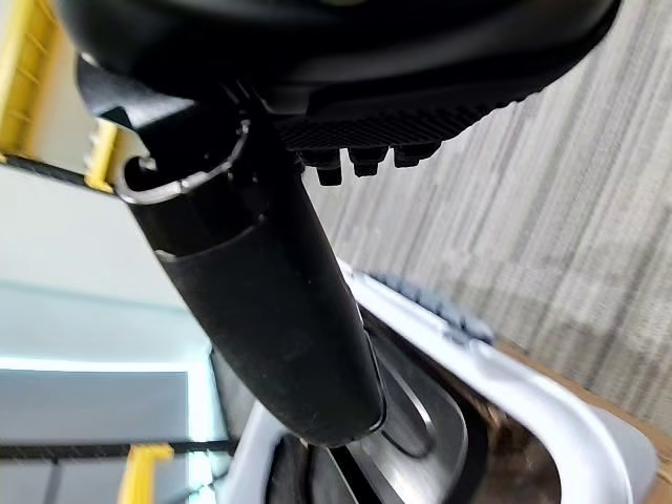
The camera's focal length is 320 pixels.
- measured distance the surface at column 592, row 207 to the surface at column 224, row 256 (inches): 30.6
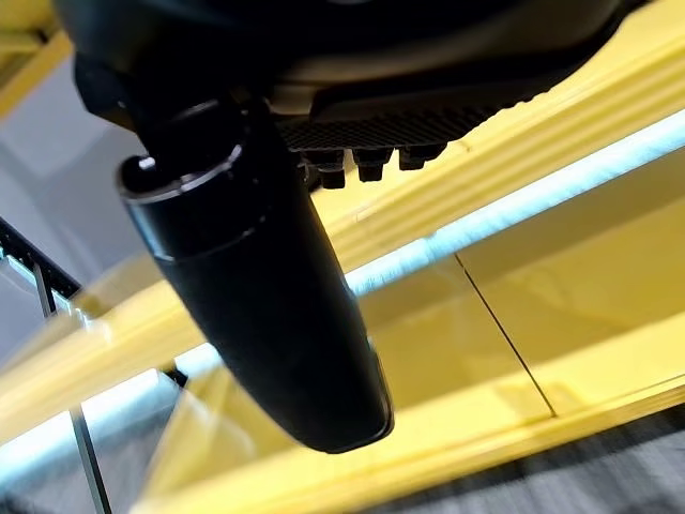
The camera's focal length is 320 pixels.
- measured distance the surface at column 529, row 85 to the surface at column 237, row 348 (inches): 2.9
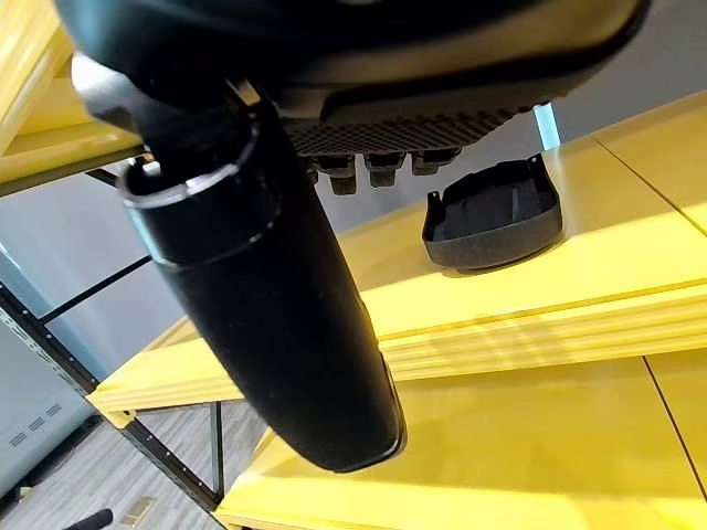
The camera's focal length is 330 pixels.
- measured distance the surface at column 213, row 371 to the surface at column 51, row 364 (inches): 17.4
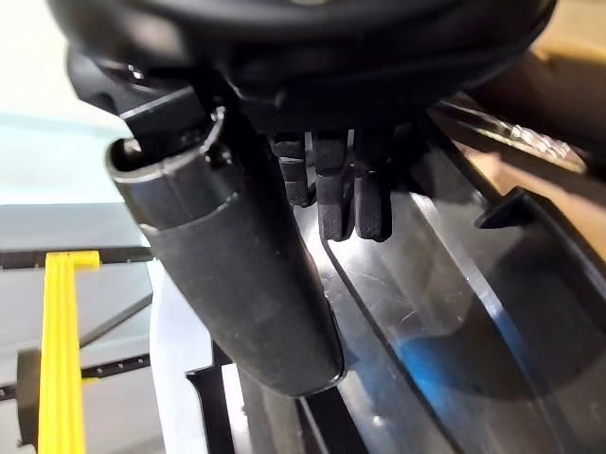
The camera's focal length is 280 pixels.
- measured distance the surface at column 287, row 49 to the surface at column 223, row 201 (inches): 1.1
